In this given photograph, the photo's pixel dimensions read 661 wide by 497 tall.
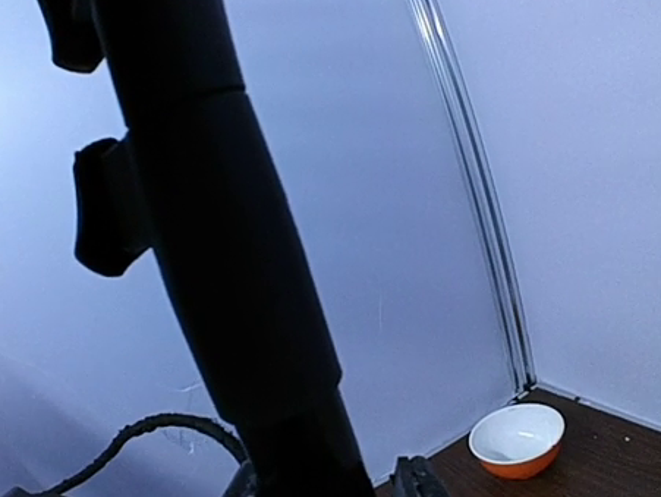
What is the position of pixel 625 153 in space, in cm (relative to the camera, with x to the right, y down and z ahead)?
(32.3, -10.0, 47.2)

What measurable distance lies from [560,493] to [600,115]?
0.430 metres

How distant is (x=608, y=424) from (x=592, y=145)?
35.7 cm

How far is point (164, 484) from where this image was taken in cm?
58.0

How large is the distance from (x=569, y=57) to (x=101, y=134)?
55.1 centimetres

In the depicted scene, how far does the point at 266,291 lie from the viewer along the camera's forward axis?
0.063 meters

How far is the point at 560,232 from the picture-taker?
1.993ft

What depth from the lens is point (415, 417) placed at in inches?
27.94

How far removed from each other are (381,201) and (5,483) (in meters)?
0.638

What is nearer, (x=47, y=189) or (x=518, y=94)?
(x=47, y=189)

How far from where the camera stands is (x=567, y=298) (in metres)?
0.630

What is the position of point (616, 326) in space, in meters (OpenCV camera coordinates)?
(0.363, 0.104, 0.558)

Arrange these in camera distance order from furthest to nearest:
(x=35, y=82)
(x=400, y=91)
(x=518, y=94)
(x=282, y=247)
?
(x=400, y=91), (x=518, y=94), (x=35, y=82), (x=282, y=247)

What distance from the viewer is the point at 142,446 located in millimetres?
570

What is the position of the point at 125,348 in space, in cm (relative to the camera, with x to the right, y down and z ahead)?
(-24.6, 12.3, 55.8)

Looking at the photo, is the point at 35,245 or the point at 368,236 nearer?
the point at 35,245

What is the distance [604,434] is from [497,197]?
1.217ft

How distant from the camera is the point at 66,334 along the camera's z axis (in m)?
0.531

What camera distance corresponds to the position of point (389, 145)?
2.182 ft

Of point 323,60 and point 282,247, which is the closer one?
point 282,247

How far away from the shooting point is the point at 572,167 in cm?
55.2

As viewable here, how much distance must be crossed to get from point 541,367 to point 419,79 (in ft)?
1.574

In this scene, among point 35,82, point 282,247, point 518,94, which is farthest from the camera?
point 518,94
